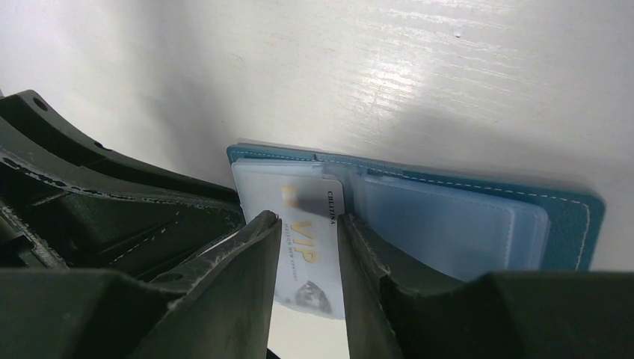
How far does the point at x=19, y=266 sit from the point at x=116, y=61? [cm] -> approx. 14.4 centimeters
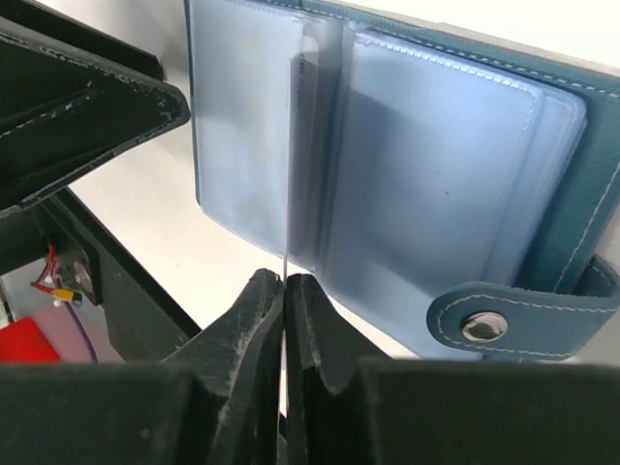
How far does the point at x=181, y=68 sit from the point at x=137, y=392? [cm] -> approx. 20.5 centimeters
